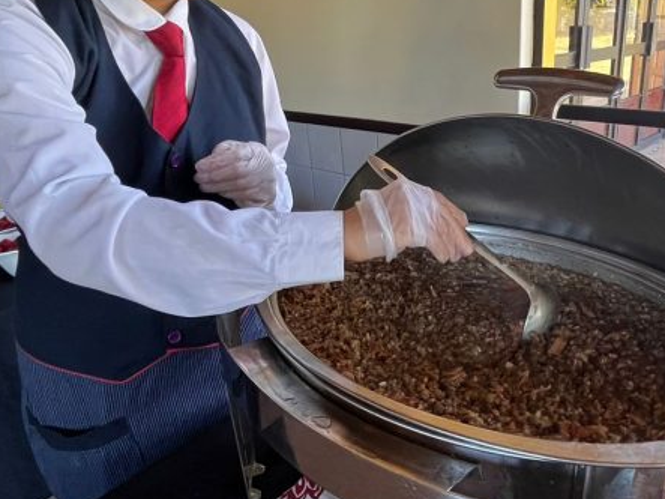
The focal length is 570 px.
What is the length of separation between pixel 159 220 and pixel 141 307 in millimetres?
395

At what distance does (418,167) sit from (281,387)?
532 mm

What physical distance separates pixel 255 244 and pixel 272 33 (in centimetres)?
225

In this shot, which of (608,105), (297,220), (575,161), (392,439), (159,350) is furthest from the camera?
(608,105)

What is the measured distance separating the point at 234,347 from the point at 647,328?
0.55 meters

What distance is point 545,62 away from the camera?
1880 millimetres

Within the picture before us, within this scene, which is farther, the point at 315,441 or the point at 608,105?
the point at 608,105

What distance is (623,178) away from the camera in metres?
0.76

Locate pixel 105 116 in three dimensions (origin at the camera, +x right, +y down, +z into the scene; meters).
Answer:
(-0.32, -0.20, 0.91)

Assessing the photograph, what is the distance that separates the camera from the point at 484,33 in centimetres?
185

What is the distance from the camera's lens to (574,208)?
88cm

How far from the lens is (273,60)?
2690mm

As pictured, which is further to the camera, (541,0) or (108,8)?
(541,0)

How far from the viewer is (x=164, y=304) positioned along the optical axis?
2.18ft

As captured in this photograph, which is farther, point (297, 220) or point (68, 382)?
point (68, 382)

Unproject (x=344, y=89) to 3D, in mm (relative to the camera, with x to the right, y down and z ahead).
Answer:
(70, -679, 2426)

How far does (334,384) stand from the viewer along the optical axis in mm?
608

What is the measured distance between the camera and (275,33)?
2649mm

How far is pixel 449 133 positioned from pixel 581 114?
1085mm

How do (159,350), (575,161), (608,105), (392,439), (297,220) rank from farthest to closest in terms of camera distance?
1. (608,105)
2. (159,350)
3. (575,161)
4. (297,220)
5. (392,439)

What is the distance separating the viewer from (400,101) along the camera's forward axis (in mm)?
2213

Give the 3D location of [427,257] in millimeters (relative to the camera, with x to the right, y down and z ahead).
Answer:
(186, 16, 1063)

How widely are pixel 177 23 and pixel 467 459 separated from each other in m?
0.81
